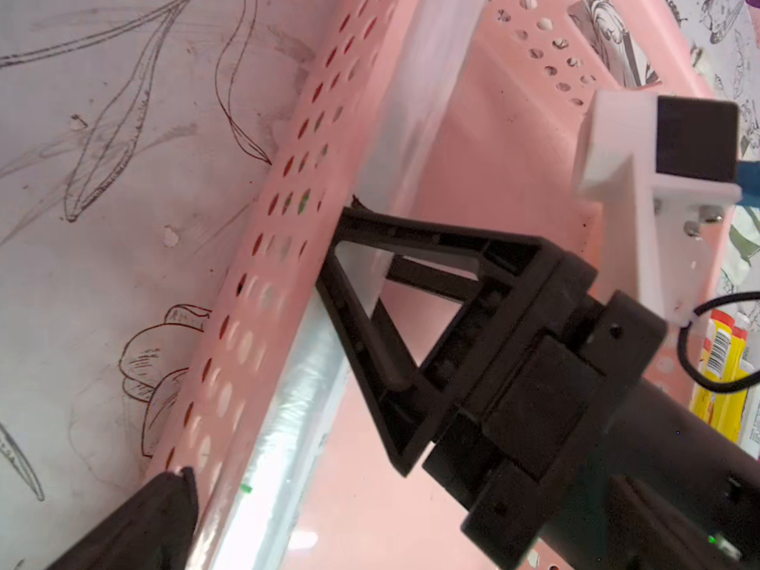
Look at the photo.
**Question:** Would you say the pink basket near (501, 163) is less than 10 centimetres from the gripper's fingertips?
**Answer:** Nope.

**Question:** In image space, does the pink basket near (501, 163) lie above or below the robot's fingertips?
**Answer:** Above.

